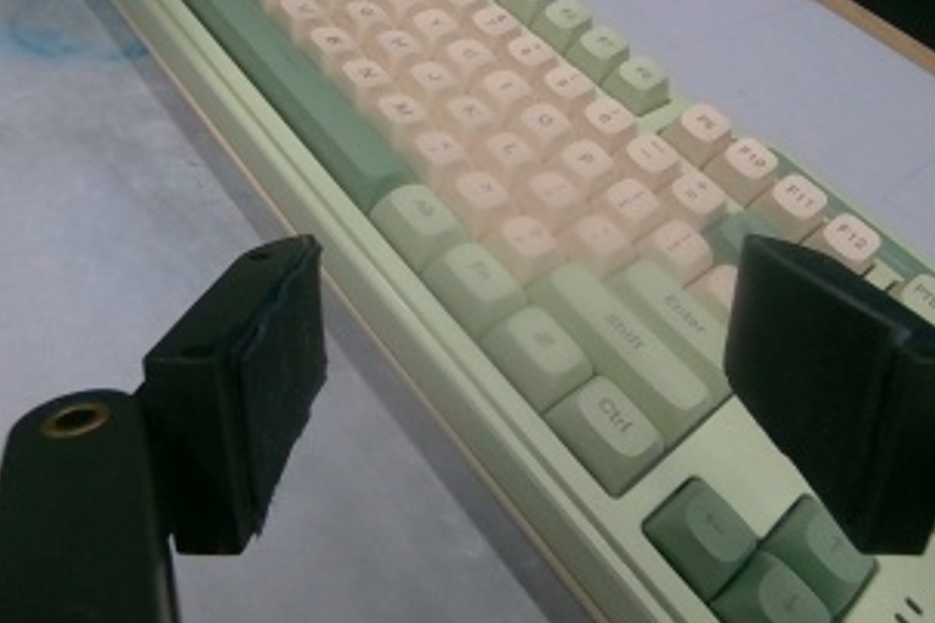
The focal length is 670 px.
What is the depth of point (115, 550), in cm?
5.2
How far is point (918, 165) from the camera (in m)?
0.31
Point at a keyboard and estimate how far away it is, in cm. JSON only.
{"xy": [532, 195], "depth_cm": 18.7}
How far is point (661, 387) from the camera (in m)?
0.15
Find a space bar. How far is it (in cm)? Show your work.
Position in the image: (347, 143)
Edge pixels: (270, 99), (313, 63)
Apparent size = √((313 - 270)² + (99 - 63)²) = 56 px
Physical size ≈ 1.7 cm
Depth = focal length · physical size / apparent size = 670 · 1.7 / 56 = 20.3 cm
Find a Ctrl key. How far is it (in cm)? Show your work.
Position in the image: (600, 424)
Edge pixels: (573, 394), (641, 470)
Apparent size = √((641 - 573)² + (470 - 394)²) = 102 px
Physical size ≈ 2.1 cm
Depth = focal length · physical size / apparent size = 670 · 2.1 / 102 = 13.8 cm
